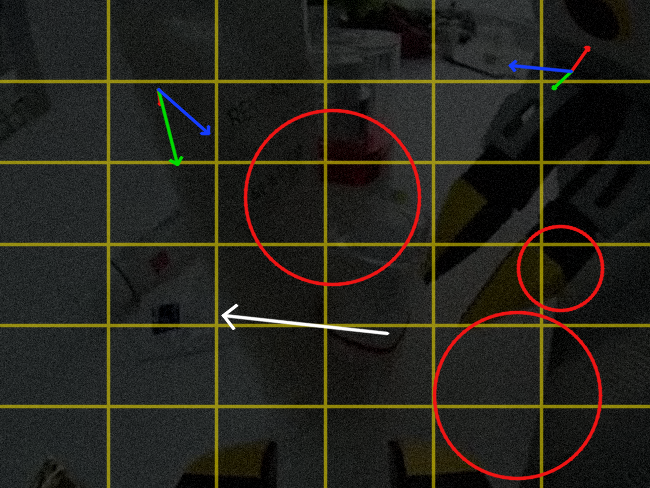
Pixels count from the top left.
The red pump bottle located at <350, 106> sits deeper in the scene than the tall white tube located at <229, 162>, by 0.047 m.
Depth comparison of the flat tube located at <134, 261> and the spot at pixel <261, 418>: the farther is the flat tube located at <134, 261>.
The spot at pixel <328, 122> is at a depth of 0.114 m.
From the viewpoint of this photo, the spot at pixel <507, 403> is 0.174 m away.
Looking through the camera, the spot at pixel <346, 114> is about 0.113 m away.
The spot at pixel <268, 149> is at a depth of 0.073 m.
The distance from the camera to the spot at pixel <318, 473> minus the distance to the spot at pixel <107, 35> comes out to -1.791 m.
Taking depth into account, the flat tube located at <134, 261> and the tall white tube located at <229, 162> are 0.203 m apart.
